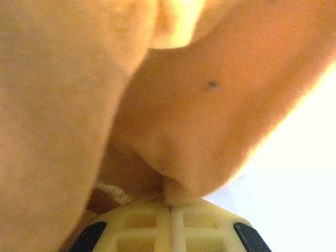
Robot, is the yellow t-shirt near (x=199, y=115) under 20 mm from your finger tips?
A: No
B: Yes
A
